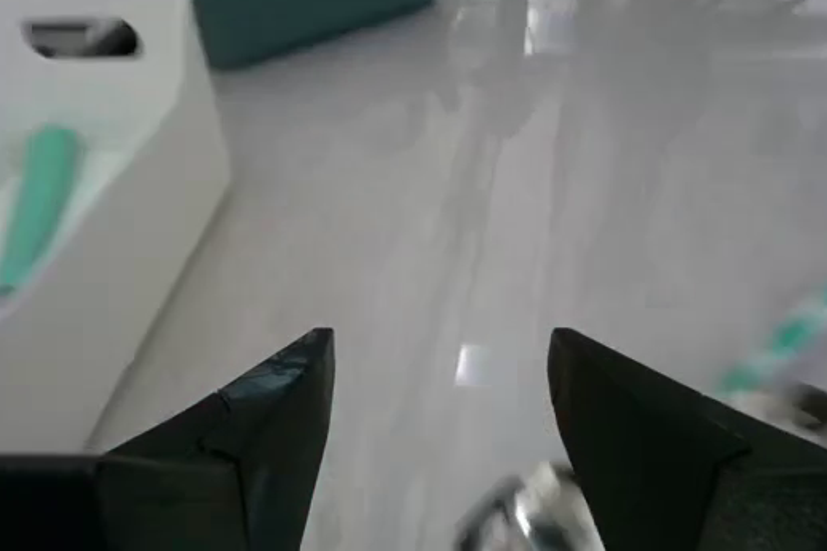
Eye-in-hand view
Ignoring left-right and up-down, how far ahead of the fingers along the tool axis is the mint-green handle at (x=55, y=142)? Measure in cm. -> 16.2
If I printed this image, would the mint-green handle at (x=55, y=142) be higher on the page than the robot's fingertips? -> yes
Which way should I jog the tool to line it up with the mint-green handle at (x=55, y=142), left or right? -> left
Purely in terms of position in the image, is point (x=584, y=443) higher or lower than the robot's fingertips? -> lower
